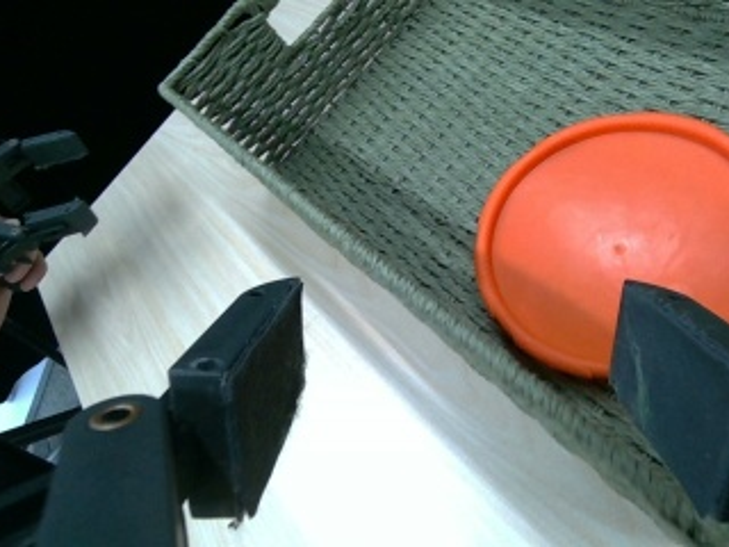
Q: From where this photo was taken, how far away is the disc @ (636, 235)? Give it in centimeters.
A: 23.9 centimeters
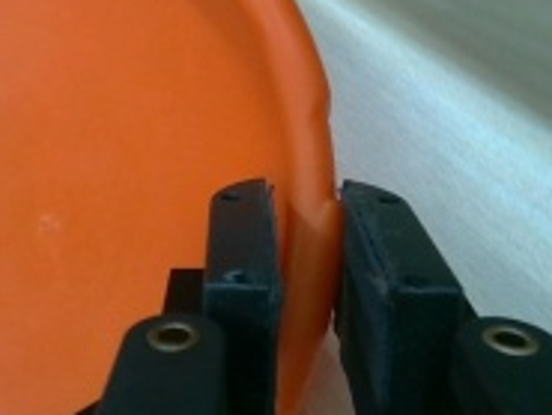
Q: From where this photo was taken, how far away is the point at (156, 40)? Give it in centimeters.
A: 14.2 centimeters
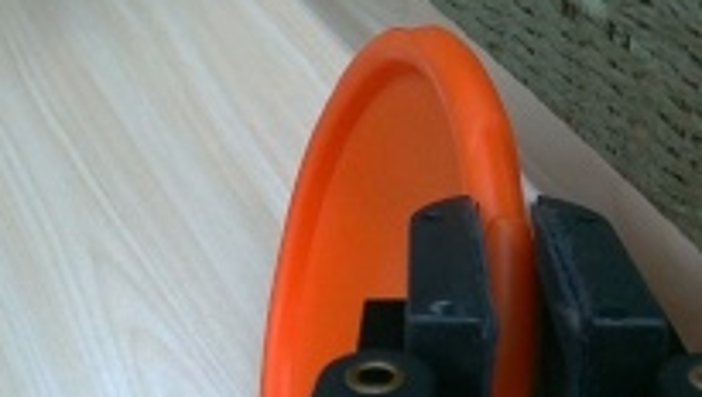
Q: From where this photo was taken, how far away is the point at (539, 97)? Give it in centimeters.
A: 29.3 centimeters
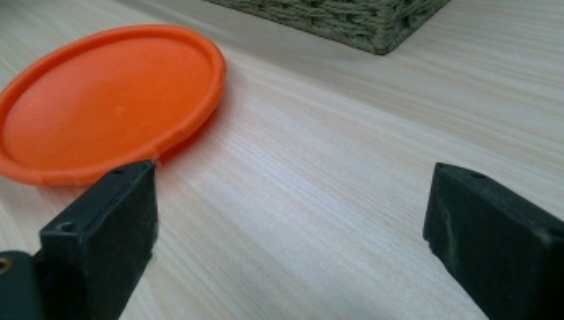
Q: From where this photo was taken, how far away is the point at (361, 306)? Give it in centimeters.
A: 13.1 centimeters
